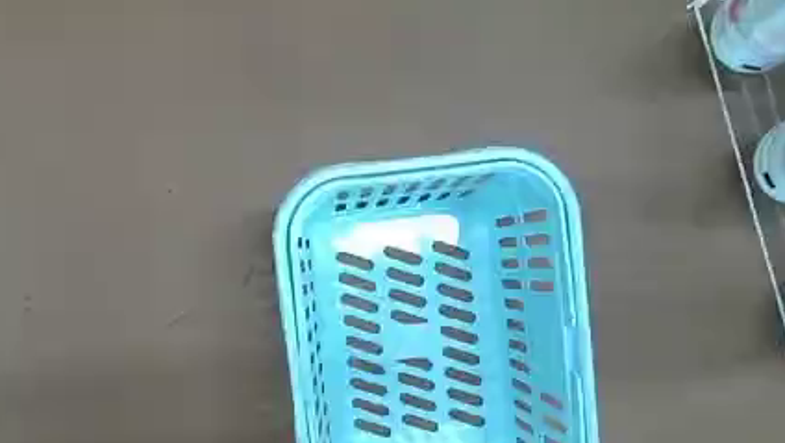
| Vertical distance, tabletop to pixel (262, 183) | 0 cm. |
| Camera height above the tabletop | 62 cm. |
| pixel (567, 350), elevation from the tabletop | 15 cm. |
